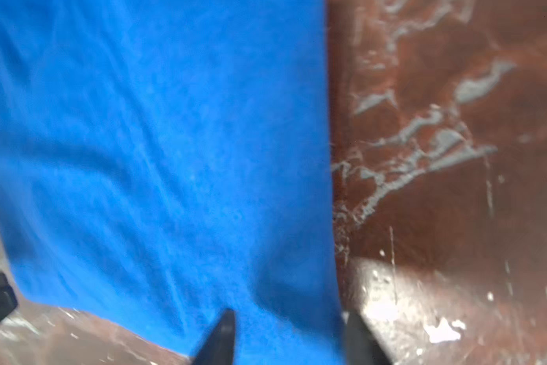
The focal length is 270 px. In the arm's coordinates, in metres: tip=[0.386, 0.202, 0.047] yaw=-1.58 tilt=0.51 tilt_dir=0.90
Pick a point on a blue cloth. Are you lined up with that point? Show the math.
Blue cloth: at (122, 57)
Going straight down, the gripper lands at: (307, 282)
Error right in the image ≈ -0.077 m
Error up in the image ≈ 0.090 m
Image right, in the arm's axes = (cos(yaw), sin(yaw)) = (cos(-1.58), sin(-1.58)) = (-0.009, -1.000)
Image up, in the arm's axes = (-sin(yaw), cos(yaw)) = (1.000, -0.009)
Move = error right × image right + error up × image up = -0.077 × (-0.009, -1.000) + 0.090 × (1.000, -0.009) = (0.091, 0.076) m
New position = tip + move = (0.386, 0.202) + (0.091, 0.076) = (0.477, 0.278) m
Length of the move = √(0.091² + 0.076²) = 0.119 m
Lined up (within 0.02 m)? 0.119 ≥ 0.02, so no
